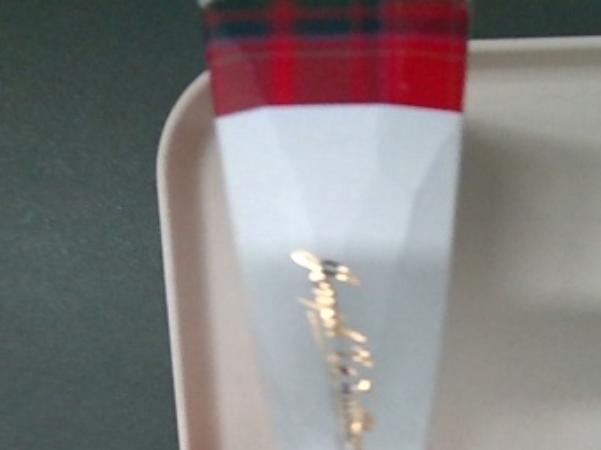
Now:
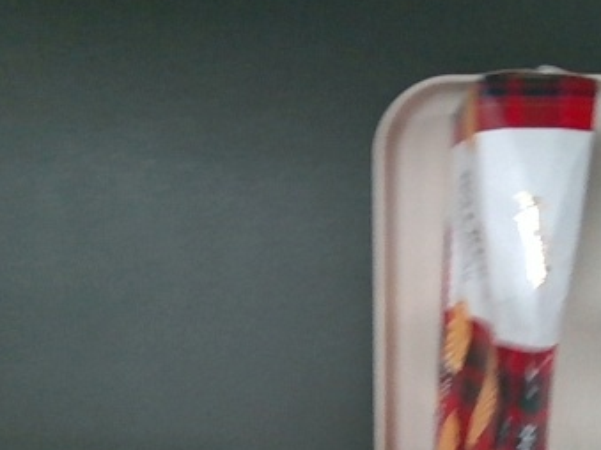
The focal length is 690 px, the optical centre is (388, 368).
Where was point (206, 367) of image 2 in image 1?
out of view
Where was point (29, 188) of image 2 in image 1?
out of view
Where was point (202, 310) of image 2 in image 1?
out of view
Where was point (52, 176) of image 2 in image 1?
out of view
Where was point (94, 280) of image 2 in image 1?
out of view
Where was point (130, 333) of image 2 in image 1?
out of view
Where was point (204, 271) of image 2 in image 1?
out of view
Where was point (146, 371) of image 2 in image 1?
out of view
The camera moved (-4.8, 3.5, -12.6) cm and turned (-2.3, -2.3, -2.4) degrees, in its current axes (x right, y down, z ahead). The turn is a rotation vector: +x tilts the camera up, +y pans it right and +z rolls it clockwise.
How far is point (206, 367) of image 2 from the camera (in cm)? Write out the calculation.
Match in image 1: out of view, so can't triangulate
Depth ≈ 36.3 cm
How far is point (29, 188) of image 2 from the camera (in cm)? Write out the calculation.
Match in image 1: out of view, so can't triangulate
Depth ≈ 35.0 cm
